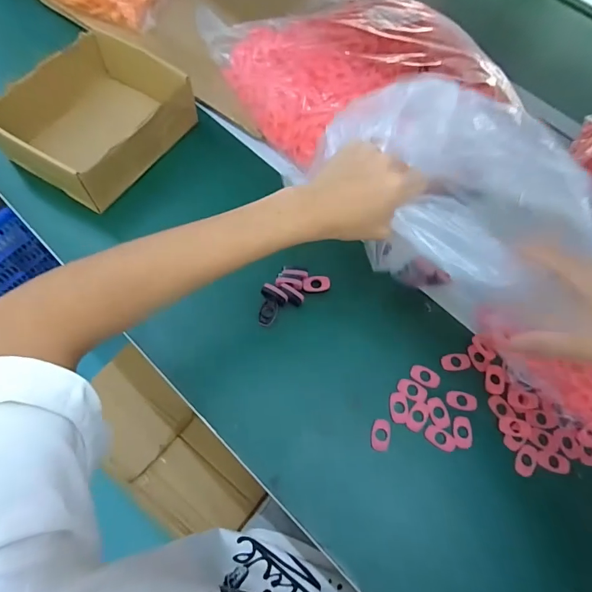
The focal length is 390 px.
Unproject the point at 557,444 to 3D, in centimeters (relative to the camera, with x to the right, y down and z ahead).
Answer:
(28.3, 16.2, 41.5)

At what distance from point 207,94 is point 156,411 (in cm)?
58.5

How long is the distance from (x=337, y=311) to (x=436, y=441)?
18.2 centimetres

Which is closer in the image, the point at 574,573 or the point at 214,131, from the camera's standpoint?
the point at 574,573

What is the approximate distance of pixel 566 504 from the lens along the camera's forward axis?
15.27 inches

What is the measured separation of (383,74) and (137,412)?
27.68 inches

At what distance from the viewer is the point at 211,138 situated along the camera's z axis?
614 mm

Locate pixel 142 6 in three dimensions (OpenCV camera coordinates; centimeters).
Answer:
(-24.0, -44.5, 64.8)

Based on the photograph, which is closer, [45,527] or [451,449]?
[45,527]

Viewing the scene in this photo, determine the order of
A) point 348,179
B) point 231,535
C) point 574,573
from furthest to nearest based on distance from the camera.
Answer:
1. point 231,535
2. point 574,573
3. point 348,179

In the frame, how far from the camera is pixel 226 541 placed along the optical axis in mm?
476

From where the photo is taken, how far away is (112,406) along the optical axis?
744 millimetres

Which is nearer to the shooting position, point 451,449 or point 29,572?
point 29,572

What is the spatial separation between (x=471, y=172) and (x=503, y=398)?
0.806ft

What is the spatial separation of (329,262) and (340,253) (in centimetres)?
1.6

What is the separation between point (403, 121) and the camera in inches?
14.26

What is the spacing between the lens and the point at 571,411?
42.6cm

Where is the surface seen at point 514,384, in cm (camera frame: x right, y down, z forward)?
(24.6, 10.1, 43.7)

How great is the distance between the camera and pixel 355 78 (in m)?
0.530

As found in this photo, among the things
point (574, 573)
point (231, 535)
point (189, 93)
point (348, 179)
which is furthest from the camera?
point (189, 93)

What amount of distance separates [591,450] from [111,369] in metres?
0.770

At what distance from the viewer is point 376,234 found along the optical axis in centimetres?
33.5

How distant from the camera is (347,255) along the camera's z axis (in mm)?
474
